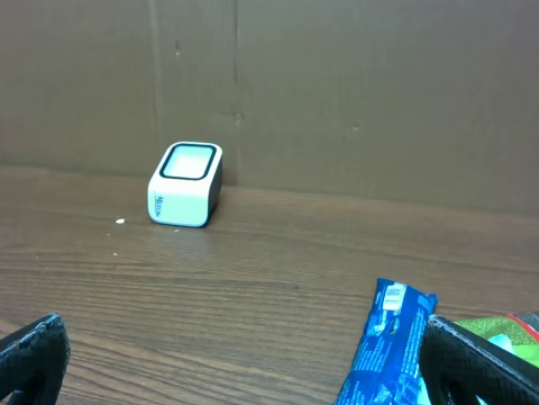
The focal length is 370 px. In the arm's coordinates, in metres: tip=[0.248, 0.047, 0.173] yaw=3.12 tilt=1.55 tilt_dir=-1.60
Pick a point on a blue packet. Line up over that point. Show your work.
Blue packet: pixel (383, 377)
Going straight down, the gripper lands: below the image
Error right in the image ≈ 0.101 m
Error up in the image ≈ 0.106 m
Image right, in the arm's axes = (cos(yaw), sin(yaw)) = (cos(3.12), sin(3.12)) = (-1.000, 0.022)
Image up, in the arm's axes = (-sin(yaw), cos(yaw)) = (-0.022, -1.000)
Move = error right × image right + error up × image up = 0.101 × (-1.000, 0.022) + 0.106 × (-0.022, -1.000) = (-0.103, -0.104) m
Goal = tip + move = (0.248, 0.047) + (-0.103, -0.104) = (0.145, -0.057) m
Length of the move = √((-0.103)² + (-0.104)²) = 0.146 m
Lined up before moving (within 0.02 m)? 0.146 ≥ 0.02, so no
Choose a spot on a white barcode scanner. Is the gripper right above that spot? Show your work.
White barcode scanner: pixel (185, 181)
Going straight down, the gripper lands: below the image
Error right in the image ≈ -0.079 m
Error up in the image ≈ 0.395 m
Image right, in the arm's axes = (cos(yaw), sin(yaw)) = (cos(3.12), sin(3.12)) = (-1.000, 0.022)
Image up, in the arm's axes = (-sin(yaw), cos(yaw)) = (-0.022, -1.000)
Move = error right × image right + error up × image up = -0.079 × (-1.000, 0.022) + 0.395 × (-0.022, -1.000) = (0.070, -0.397) m
Goal = tip + move = (0.248, 0.047) + (0.070, -0.397) = (0.318, -0.350) m
Length of the move = √(0.070² + (-0.397)²) = 0.403 m
Lined up (within 0.02 m)? 0.403 ≥ 0.02, so no
